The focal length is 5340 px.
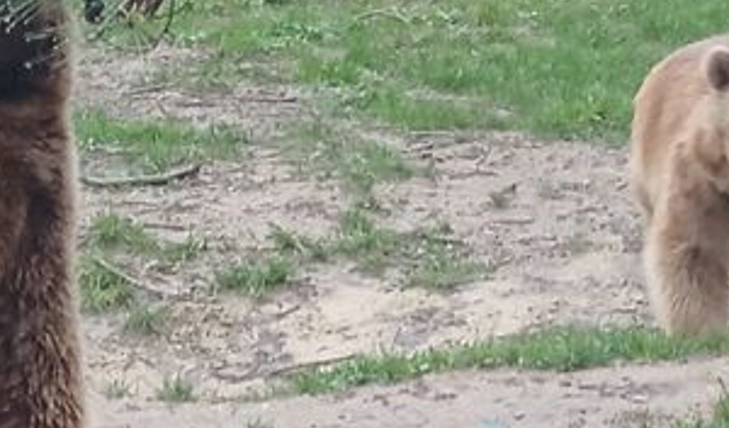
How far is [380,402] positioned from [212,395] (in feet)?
5.78

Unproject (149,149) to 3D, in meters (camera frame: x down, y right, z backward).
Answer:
(-0.34, -1.14, -28.41)

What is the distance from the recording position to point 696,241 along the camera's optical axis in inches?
890

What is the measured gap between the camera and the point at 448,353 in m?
20.5

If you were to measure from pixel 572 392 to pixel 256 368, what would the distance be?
4.03 meters

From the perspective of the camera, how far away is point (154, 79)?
3205 cm

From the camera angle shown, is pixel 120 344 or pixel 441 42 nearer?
pixel 120 344

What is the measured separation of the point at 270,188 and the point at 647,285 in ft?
11.2

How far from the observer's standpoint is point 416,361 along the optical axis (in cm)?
2029

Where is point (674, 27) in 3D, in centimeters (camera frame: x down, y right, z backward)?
(-119, 199, -3422)

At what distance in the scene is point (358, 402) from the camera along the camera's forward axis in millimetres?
19319

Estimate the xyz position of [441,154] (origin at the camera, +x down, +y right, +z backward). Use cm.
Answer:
(-32, 41, -2883)

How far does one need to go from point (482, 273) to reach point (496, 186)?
2845 mm

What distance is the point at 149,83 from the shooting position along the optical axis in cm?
3183

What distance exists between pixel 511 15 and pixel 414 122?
5.46 metres

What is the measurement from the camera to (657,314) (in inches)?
887

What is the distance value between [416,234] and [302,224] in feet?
1.84

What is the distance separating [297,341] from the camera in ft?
76.2

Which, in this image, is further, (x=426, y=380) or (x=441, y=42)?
(x=441, y=42)

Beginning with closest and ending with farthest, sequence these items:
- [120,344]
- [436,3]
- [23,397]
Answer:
[23,397], [120,344], [436,3]

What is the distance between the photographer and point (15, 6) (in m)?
8.91

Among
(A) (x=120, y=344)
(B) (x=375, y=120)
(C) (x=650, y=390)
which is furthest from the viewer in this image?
(B) (x=375, y=120)

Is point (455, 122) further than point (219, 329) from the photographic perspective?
Yes
